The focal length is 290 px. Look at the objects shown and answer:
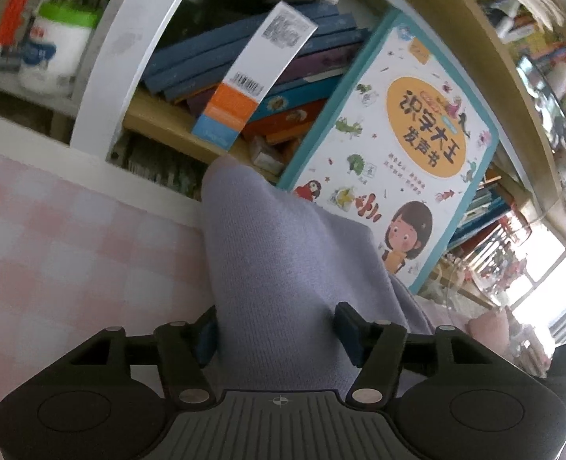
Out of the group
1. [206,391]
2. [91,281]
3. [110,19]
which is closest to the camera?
[206,391]

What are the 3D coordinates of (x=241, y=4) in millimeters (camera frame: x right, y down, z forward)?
(-42, -234, 238)

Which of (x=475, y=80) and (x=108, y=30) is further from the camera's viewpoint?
(x=475, y=80)

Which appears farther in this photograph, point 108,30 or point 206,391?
point 108,30

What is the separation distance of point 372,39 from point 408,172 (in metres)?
0.150

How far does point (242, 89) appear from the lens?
238 mm

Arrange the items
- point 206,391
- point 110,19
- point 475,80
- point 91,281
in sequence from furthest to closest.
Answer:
point 475,80, point 110,19, point 91,281, point 206,391

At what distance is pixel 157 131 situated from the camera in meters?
0.237

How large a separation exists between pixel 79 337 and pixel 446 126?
39.1cm

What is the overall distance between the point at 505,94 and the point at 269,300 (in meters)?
0.420

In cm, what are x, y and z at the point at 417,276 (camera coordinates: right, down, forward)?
(17.8, 6.1, 35.8)

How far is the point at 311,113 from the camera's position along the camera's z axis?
317mm

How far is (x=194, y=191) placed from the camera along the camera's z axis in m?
0.290

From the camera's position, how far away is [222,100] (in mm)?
240

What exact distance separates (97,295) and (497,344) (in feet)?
1.972

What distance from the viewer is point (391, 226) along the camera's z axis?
318 millimetres

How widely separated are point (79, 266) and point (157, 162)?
16.9 cm

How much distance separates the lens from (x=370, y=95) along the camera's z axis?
0.857 ft

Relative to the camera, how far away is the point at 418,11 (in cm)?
27.3

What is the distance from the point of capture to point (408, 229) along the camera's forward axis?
1.073 feet

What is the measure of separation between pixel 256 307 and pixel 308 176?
177 mm

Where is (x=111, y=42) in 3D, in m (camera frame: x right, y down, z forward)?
(-0.129, -0.143, 0.161)

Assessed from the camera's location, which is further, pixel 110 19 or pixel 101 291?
pixel 110 19
